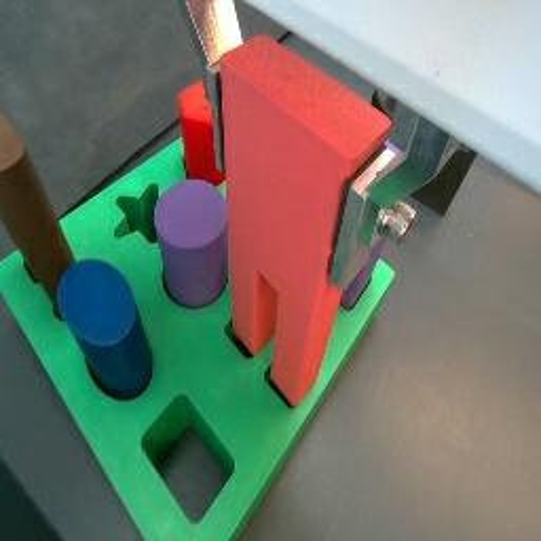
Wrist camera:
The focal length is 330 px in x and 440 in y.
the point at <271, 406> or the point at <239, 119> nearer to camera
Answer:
When the point at <271, 406> and the point at <239, 119> are compared by distance to the camera, the closer is the point at <239, 119>.
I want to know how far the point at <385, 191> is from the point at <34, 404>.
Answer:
The point at <34, 404> lies at a distance from the point at <385, 191> of about 28.1cm.
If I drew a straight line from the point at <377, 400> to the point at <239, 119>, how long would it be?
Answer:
Going straight from the point at <377, 400> to the point at <239, 119> covers 22.3cm.
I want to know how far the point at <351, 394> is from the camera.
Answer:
The range from the camera to the point at <351, 394> is 28.0cm.
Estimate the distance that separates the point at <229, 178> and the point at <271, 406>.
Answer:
The point at <229, 178> and the point at <271, 406> are 12.1cm apart.
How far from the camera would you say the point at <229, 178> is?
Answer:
The point at <229, 178> has a depth from the camera of 15.1cm.
